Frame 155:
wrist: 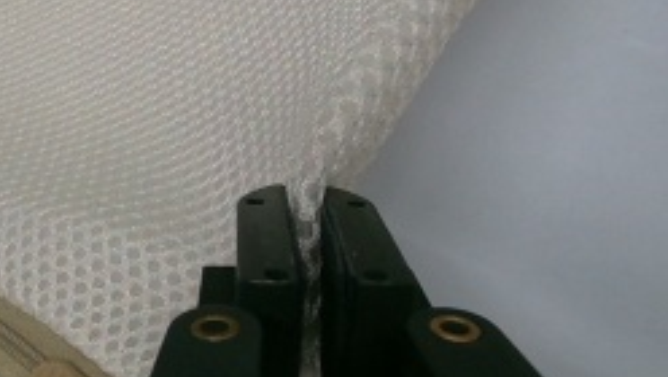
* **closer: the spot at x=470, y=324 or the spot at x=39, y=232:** the spot at x=470, y=324
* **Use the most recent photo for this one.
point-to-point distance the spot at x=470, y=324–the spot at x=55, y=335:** 8cm
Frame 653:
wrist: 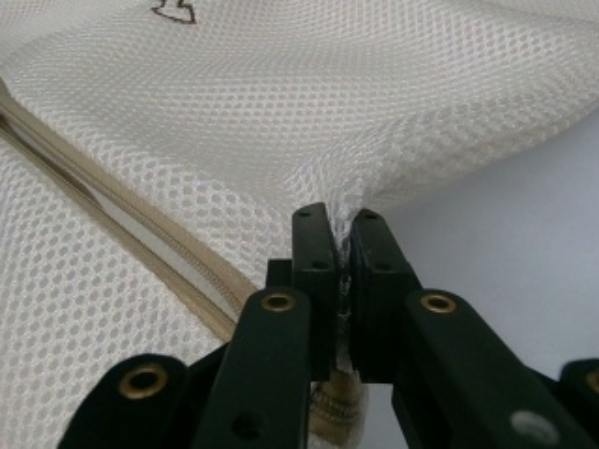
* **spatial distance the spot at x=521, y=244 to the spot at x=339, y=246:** 9cm
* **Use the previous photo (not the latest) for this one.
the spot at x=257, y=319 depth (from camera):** 8cm
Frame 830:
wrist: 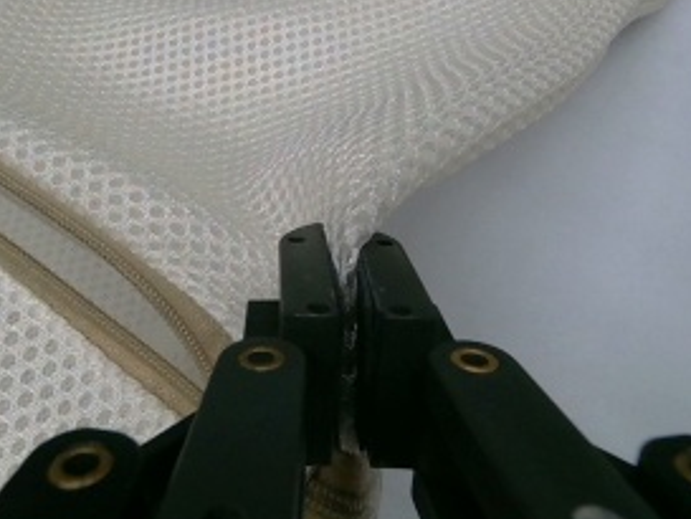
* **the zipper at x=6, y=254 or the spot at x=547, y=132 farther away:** the spot at x=547, y=132
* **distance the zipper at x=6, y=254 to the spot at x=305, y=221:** 7cm
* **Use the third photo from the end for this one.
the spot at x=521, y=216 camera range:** 15cm
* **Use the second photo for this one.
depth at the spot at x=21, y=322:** 12cm
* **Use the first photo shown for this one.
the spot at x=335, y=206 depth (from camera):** 10cm
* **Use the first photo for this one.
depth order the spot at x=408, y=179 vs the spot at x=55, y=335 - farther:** the spot at x=408, y=179
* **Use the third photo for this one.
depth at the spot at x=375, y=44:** 18cm
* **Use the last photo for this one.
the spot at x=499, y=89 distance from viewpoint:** 16cm
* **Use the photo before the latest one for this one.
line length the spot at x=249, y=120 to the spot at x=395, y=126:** 7cm
